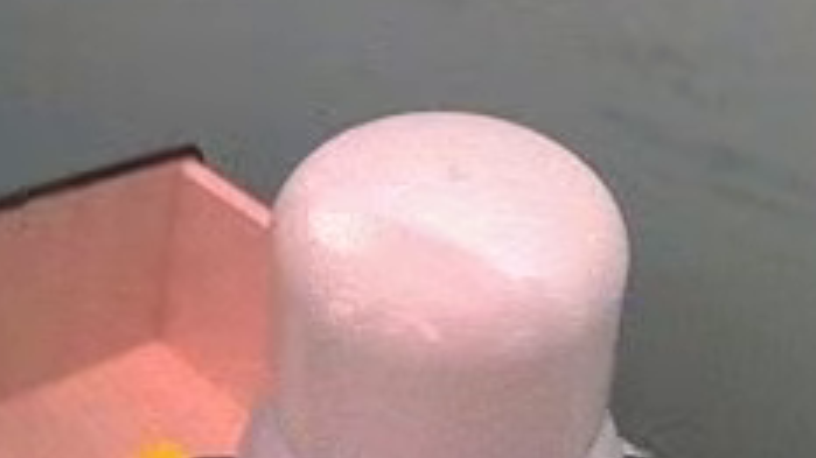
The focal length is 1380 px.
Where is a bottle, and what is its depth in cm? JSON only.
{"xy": [429, 456], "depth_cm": 12.4}
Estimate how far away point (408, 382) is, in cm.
12.1
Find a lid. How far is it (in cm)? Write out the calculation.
Position in the image: (446, 246)
Opposite edges: (274, 314), (618, 314)
Size in pixels = 618 − 274 = 344 px
Actual size ≈ 3.1 cm
Distance from the camera = focal length × actual size ÷ size in pixels = 1380 × 3.1 ÷ 344 = 12.4 cm
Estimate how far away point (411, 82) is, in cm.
39.0
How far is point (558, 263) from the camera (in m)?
0.122
